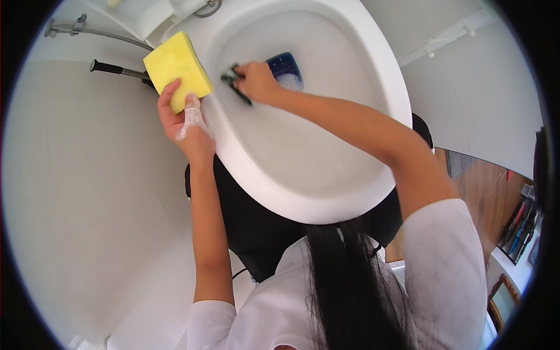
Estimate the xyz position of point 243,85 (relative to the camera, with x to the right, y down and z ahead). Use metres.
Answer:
(-0.055, -0.151, 0.285)

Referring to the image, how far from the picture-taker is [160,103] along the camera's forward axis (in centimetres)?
19.2

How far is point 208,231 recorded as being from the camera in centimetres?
27.5

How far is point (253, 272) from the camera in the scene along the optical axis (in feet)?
1.361

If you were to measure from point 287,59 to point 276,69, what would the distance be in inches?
1.65

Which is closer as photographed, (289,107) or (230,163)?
(289,107)

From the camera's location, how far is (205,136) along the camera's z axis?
231 mm

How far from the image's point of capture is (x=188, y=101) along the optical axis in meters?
0.209

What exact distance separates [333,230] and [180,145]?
27.8cm

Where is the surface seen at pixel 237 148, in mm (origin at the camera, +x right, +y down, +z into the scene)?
(-61, -38, 281)

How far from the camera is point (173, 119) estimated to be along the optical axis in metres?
0.214

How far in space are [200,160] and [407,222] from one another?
0.275 m

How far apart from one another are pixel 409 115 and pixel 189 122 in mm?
337

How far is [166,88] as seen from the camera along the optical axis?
184mm

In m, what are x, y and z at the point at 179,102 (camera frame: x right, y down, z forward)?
(-0.138, -0.101, 0.216)

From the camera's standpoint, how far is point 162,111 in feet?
0.655

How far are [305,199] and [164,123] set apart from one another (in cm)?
24.5

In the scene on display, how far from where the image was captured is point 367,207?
27.3cm

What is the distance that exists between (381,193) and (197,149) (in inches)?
11.96
